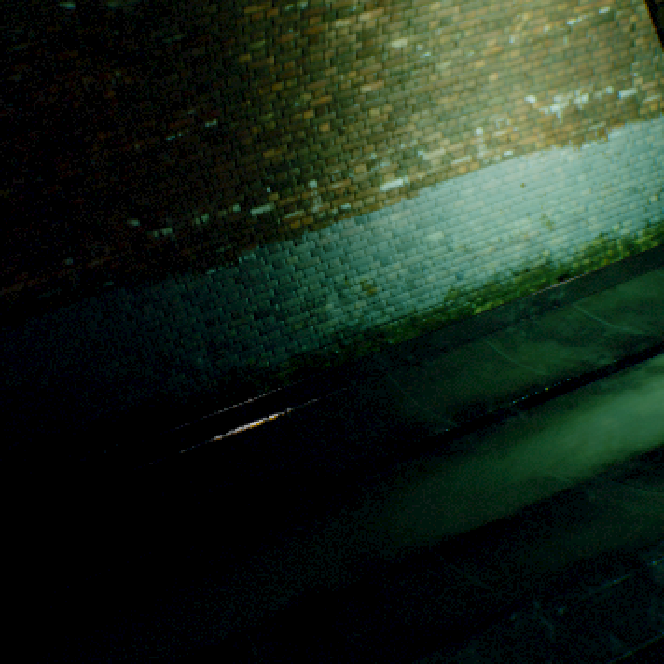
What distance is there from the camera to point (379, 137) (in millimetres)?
6964

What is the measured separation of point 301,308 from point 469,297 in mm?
2120

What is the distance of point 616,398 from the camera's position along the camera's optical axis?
5850 mm

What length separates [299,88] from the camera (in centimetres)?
634

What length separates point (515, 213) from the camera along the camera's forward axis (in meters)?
7.72

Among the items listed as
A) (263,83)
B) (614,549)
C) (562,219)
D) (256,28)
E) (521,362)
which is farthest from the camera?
(562,219)

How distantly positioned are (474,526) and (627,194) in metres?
5.70

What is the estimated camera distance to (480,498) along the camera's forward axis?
469cm

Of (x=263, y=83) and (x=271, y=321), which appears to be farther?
(x=271, y=321)

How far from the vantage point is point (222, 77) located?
19.3ft

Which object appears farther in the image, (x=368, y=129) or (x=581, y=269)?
(x=581, y=269)

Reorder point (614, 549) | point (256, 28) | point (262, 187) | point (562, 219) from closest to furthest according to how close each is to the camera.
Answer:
point (614, 549), point (256, 28), point (262, 187), point (562, 219)

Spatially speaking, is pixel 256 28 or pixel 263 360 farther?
pixel 263 360

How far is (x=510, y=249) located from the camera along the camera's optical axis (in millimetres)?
7728

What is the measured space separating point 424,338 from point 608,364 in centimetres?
187

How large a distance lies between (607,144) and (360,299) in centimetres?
381

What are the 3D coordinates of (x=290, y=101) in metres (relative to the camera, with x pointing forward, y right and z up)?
(6.37, -0.49, 2.49)

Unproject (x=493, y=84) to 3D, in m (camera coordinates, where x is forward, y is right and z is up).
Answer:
(7.38, 1.84, 2.95)

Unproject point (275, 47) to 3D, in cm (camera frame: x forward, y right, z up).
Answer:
(595, -61, 289)

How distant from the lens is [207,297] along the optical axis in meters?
6.46

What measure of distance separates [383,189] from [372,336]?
172cm

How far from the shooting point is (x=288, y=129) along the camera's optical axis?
21.3ft

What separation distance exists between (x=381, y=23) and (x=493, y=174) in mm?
2289
